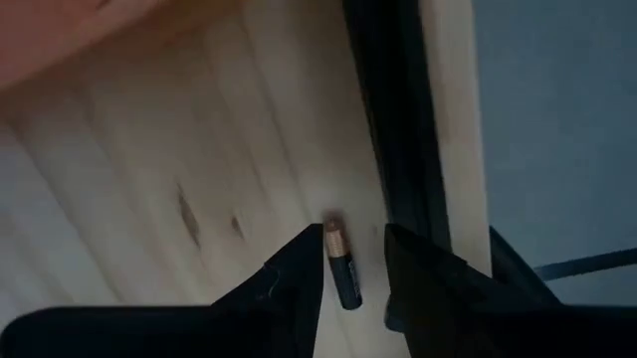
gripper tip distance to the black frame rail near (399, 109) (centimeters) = 4.4
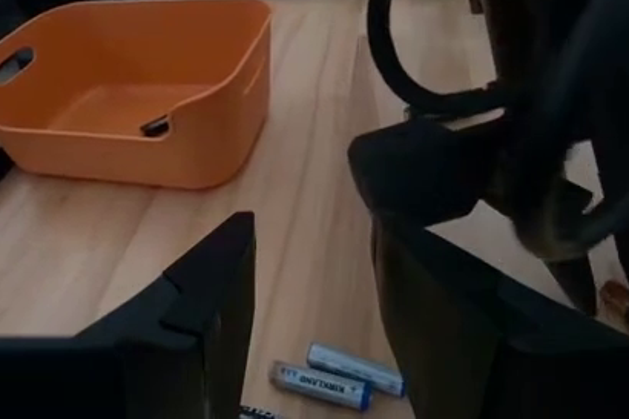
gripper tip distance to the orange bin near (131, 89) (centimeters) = 35.7
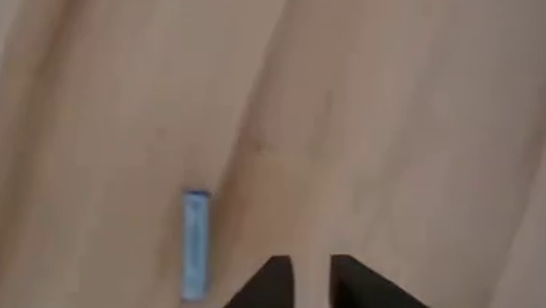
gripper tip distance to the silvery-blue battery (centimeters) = 9.8
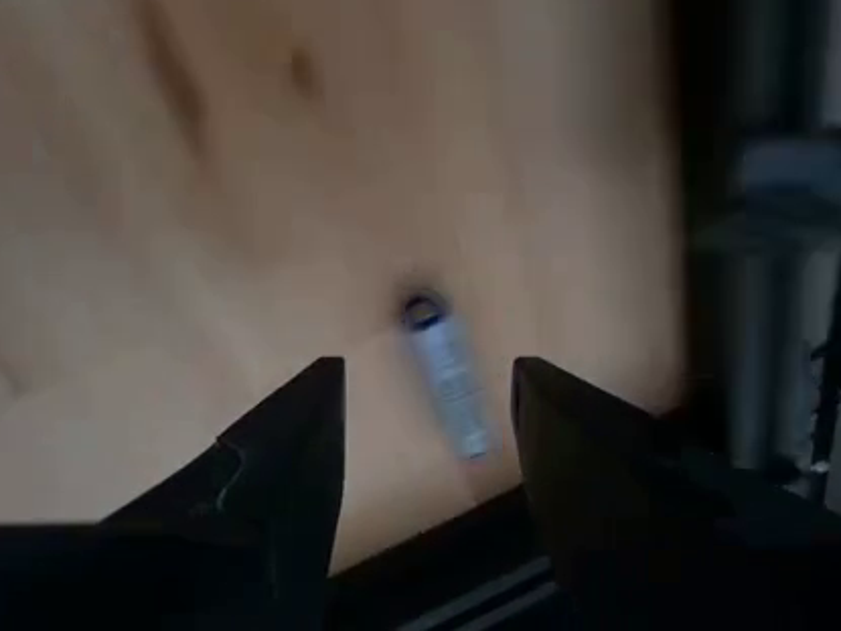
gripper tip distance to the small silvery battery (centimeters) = 3.8
